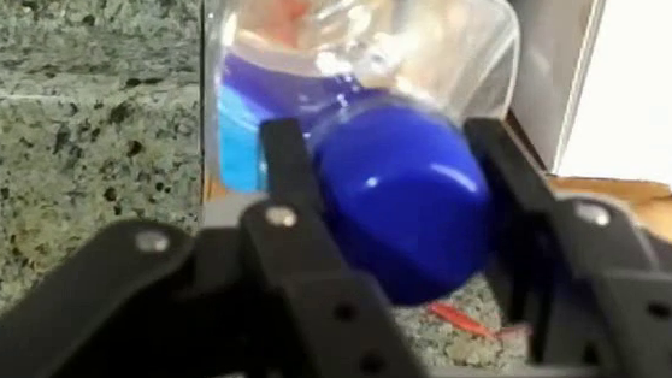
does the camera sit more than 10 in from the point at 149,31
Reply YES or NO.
YES
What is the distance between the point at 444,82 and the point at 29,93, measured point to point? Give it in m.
0.36 m
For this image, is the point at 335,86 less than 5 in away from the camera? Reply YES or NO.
NO
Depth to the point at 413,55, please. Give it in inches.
7 in
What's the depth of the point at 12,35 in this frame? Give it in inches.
22 in
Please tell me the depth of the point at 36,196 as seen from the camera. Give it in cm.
51 cm
